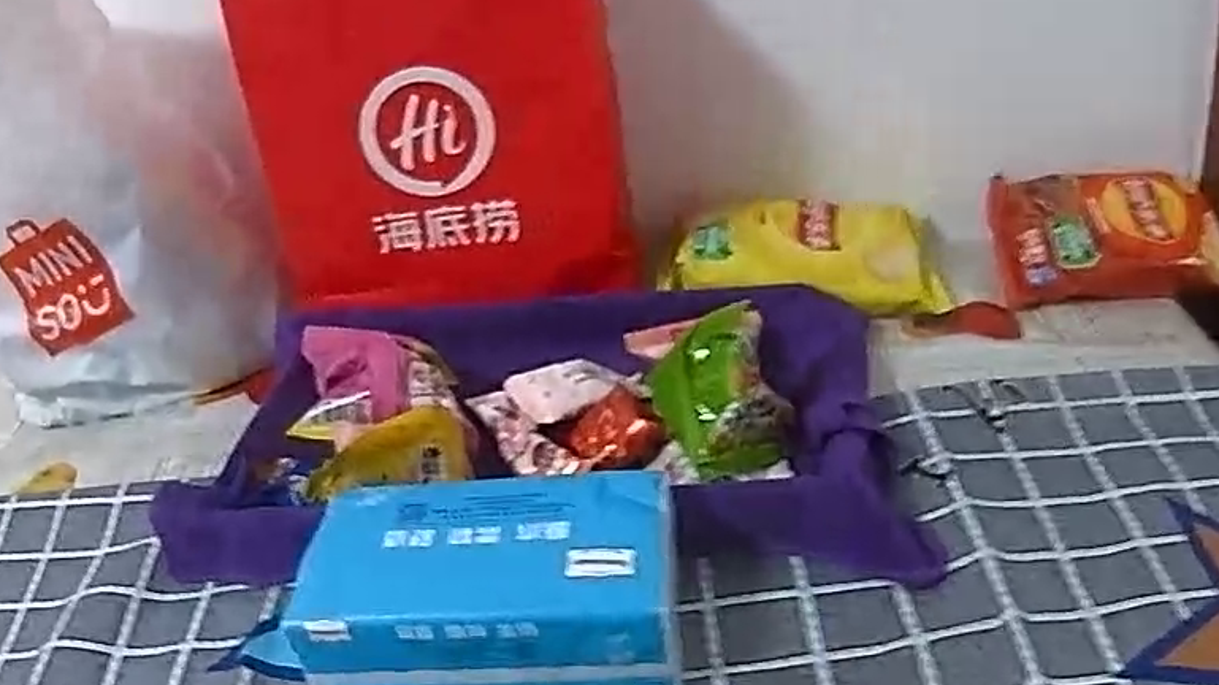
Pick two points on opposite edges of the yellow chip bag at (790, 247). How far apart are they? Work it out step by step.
Actual span ≈ 16.9 cm
Opposite edges: (685, 234), (935, 267)
Span in pixels = √((935 − 685)² + (267 − 234)²) = 252 px
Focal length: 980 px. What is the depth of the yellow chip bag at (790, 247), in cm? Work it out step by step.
Depth = focal length × actual span ÷ span in pixels = 980 × 16.9 ÷ 252 = 65.7 cm
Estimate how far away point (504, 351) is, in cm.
60.8
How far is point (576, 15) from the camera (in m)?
0.510
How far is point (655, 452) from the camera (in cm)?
48.4
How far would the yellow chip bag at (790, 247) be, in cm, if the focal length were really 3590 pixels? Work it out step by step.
Depth = focal length × actual span ÷ span in pixels = 3590 × 16.9 ÷ 252 = 240.8 cm
